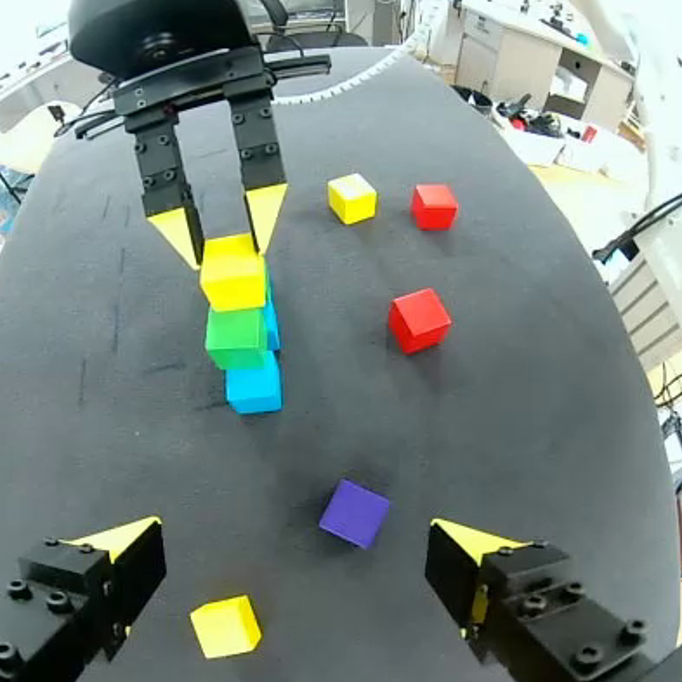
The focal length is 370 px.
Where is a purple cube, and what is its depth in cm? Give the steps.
Position in the image: (354, 511)
Opposite edges: (342, 539), (367, 487)
Size in the image = √((367 - 342)² + (539 - 487)²) = 58 px
Real size ≈ 3.2 cm
Depth = focal length · real size / size in the image = 370 · 3.2 / 58 = 20.4 cm
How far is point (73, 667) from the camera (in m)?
0.04
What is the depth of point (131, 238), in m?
0.32
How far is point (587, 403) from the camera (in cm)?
22.2
